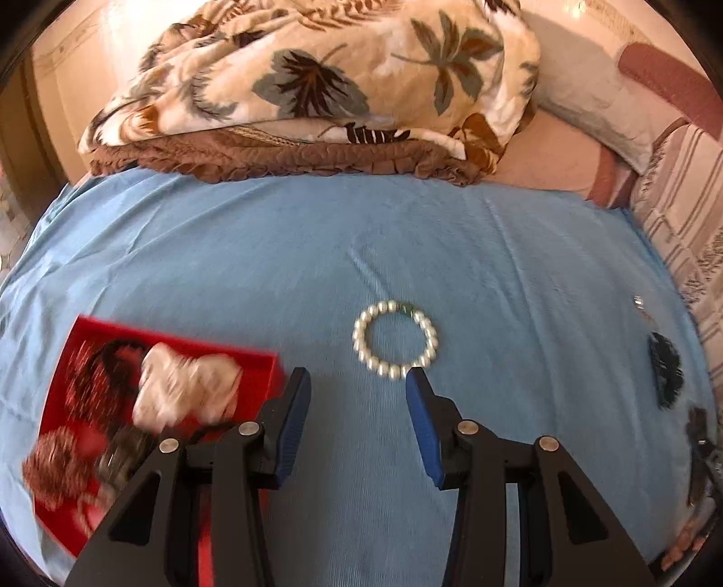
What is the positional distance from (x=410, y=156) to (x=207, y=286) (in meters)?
0.318

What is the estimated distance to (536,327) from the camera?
238mm

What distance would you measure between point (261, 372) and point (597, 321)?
362 mm

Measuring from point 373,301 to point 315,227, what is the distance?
11.5cm

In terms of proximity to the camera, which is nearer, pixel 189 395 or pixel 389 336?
pixel 189 395

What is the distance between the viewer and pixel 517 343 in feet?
0.747

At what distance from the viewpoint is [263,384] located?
0.640ft

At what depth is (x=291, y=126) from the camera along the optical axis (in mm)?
307

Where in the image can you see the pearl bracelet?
(396,340)

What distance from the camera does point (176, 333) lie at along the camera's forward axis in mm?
216

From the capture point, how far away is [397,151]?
34.7 cm

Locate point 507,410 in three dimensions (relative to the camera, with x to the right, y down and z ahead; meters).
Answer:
(0.121, 0.088, 0.193)

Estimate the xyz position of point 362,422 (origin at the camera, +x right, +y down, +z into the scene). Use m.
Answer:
(0.002, 0.086, 0.189)

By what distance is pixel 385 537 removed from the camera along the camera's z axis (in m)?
0.140

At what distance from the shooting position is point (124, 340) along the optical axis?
0.597ft

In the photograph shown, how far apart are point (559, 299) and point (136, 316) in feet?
1.515

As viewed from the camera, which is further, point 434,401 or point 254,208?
point 254,208

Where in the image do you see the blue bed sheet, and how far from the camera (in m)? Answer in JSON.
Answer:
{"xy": [271, 253], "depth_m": 0.274}

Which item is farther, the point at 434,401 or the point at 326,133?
the point at 326,133
